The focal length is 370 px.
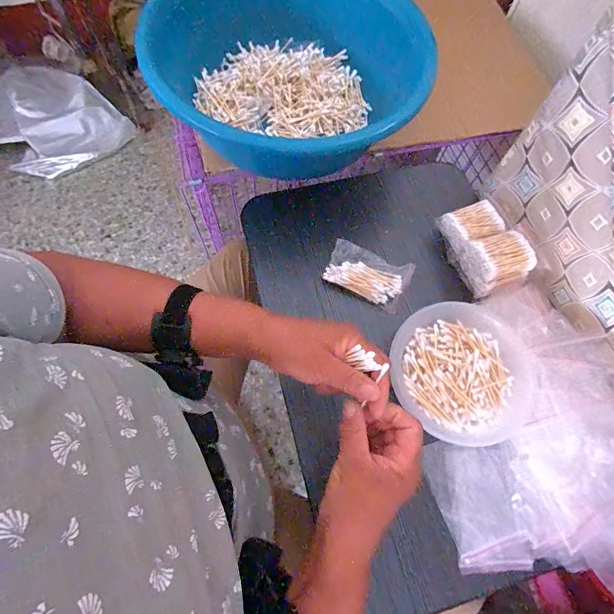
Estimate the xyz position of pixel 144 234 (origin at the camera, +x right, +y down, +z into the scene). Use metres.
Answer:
(-0.487, -0.216, 1.104)

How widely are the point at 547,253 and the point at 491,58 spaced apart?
0.534 metres

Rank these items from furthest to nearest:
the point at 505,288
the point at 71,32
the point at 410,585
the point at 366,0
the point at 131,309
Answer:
1. the point at 71,32
2. the point at 366,0
3. the point at 505,288
4. the point at 410,585
5. the point at 131,309

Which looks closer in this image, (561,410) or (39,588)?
(39,588)

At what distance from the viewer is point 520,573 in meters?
0.414

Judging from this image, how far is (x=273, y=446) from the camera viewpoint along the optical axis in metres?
0.919

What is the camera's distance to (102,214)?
1.127 metres

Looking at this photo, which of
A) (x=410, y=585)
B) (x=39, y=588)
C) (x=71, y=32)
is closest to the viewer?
(x=39, y=588)

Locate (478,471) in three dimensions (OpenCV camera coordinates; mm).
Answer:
(207, 199, 446)

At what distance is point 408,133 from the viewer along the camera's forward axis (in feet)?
2.920

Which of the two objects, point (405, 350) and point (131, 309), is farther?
point (405, 350)

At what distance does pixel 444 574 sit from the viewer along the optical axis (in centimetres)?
41.8

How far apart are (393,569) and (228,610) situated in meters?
0.260

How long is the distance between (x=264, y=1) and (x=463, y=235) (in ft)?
1.564

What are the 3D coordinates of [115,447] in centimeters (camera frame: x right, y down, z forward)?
(-11.8, 8.7, 22.7)

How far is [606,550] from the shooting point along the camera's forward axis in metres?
0.407

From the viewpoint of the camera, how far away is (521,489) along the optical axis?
430mm

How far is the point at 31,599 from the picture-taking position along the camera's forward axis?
161mm

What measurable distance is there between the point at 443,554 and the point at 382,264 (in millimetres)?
365

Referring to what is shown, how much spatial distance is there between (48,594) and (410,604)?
38.8cm

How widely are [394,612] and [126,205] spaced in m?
1.164

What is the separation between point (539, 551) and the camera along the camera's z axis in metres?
0.414

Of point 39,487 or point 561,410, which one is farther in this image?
point 561,410
